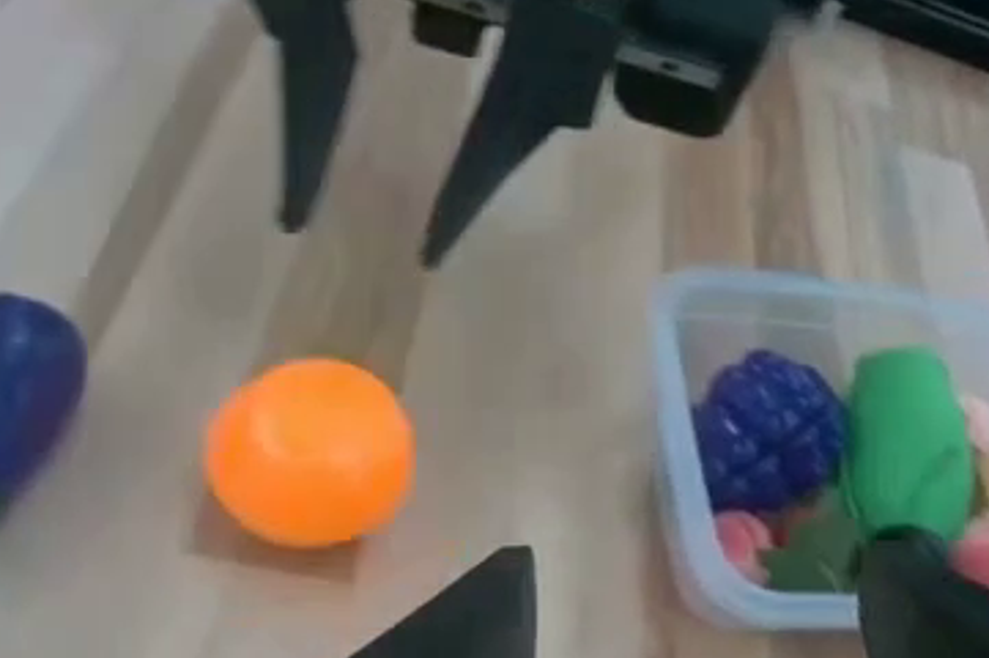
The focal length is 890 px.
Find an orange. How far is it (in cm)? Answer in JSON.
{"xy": [313, 429], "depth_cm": 22.7}
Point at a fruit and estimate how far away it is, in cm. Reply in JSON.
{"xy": [768, 418], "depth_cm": 28.0}
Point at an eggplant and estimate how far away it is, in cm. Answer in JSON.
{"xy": [1, 390], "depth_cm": 22.2}
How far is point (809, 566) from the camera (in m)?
0.27
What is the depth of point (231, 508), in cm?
23.3
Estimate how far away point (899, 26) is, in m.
0.53
